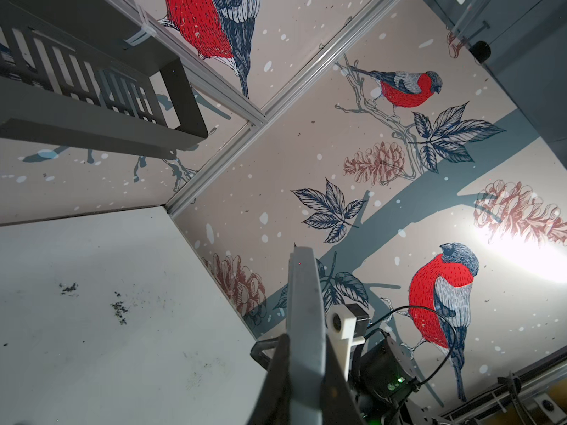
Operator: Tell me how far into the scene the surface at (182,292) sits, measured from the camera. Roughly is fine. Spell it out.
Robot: twenty-six inches
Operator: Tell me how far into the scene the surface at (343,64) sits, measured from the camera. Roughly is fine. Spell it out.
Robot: twenty-six inches
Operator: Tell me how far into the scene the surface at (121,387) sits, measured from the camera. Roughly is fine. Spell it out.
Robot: seventeen inches
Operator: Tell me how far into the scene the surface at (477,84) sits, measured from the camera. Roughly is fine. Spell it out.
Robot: twenty-two inches
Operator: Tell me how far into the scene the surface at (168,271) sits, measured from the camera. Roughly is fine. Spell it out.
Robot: twenty-six inches
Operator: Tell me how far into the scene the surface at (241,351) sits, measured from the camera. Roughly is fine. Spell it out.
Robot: twenty-seven inches
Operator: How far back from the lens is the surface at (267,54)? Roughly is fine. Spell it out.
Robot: twenty-one inches
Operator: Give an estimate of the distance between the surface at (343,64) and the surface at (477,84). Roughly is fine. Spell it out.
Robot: fourteen inches
